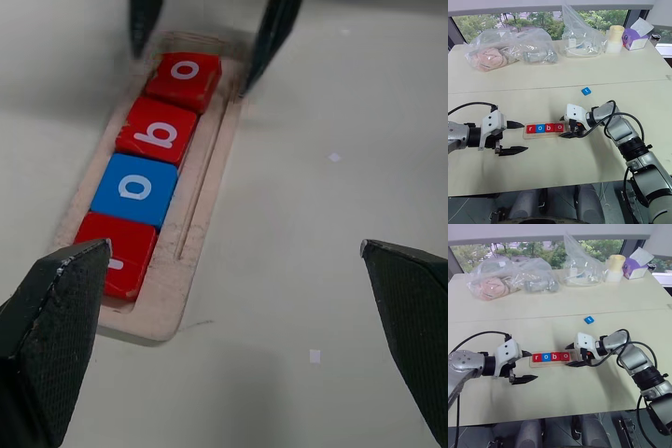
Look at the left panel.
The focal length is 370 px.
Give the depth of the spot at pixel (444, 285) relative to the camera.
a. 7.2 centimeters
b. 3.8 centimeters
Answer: a. 7.2 centimeters
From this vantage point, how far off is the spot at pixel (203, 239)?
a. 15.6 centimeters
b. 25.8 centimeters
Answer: a. 15.6 centimeters
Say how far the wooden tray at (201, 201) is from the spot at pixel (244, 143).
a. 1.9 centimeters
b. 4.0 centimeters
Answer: b. 4.0 centimeters
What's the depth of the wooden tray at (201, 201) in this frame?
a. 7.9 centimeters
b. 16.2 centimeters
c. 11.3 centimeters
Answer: b. 16.2 centimeters
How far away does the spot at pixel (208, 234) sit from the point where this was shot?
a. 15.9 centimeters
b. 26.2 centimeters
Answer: a. 15.9 centimeters
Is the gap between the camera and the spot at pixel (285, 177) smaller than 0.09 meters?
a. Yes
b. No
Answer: b. No
